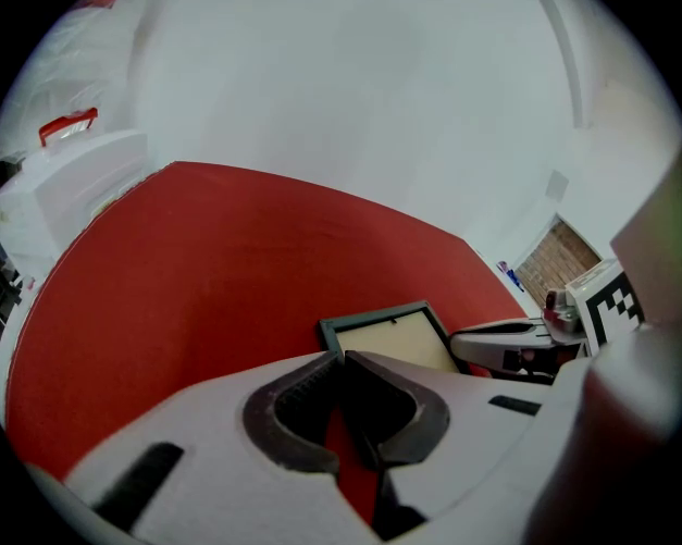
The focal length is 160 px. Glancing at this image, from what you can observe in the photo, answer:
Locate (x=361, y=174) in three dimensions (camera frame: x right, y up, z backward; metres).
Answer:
(0.058, 0.273, -0.416)

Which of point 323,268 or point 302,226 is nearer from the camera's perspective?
point 323,268

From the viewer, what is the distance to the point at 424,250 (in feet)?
1.21

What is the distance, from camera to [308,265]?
183 mm

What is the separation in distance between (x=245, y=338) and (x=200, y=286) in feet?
0.20

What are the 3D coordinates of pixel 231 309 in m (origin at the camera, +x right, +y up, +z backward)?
(-0.087, -0.029, -0.115)

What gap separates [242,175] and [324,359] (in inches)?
15.04

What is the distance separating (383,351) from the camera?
0.14 meters

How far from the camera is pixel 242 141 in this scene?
280mm

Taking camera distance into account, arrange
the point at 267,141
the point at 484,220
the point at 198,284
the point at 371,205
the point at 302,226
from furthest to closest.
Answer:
1. the point at 484,220
2. the point at 371,205
3. the point at 267,141
4. the point at 302,226
5. the point at 198,284

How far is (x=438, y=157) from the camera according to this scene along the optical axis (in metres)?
0.41

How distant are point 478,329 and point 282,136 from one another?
0.50m

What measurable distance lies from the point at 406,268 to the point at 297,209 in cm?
21.1

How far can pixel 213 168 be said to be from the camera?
27.3 centimetres

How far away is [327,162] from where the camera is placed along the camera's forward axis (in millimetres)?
372

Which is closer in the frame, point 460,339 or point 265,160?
point 460,339

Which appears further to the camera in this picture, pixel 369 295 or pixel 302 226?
pixel 302 226

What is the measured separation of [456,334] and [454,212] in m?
0.66

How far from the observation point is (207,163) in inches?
11.05

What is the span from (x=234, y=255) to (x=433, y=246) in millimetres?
462

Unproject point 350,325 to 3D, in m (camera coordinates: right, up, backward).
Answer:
(0.009, -0.046, -0.139)

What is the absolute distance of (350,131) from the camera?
32.6cm

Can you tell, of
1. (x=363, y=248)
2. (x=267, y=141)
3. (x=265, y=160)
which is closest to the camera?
(x=363, y=248)
